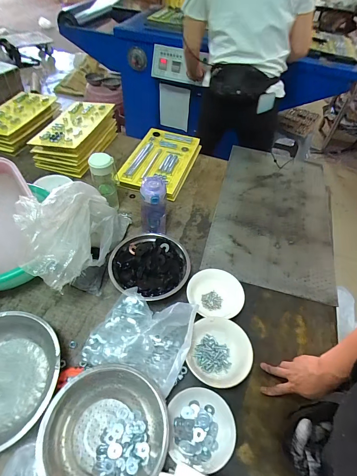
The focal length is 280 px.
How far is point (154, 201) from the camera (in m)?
0.77
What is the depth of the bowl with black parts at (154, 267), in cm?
76.4
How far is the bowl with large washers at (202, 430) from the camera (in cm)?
53.8
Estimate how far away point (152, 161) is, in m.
1.07
